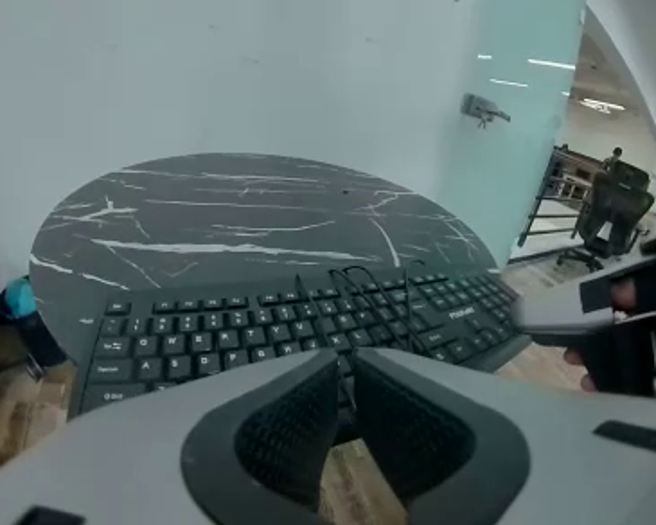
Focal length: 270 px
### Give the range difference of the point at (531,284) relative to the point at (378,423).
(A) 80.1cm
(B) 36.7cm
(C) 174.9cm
C

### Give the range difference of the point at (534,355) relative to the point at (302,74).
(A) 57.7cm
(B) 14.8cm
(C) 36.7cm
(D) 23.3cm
A

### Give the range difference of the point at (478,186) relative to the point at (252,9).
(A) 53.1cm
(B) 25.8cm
A

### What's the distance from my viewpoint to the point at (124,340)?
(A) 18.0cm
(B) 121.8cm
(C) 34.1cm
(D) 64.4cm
A

